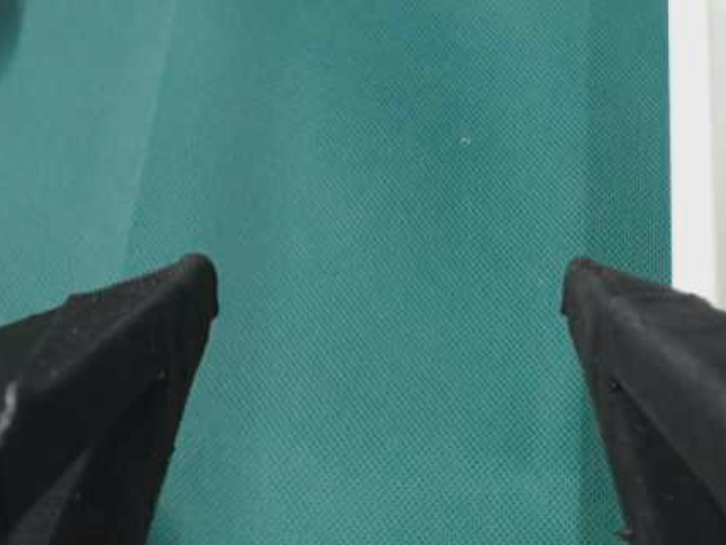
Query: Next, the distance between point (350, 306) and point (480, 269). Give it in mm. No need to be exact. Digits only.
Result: 36
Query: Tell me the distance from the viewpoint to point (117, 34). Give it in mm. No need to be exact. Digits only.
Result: 313
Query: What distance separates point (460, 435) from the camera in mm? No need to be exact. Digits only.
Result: 274
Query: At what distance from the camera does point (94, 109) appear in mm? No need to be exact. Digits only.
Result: 305
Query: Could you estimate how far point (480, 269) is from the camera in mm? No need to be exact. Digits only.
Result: 289
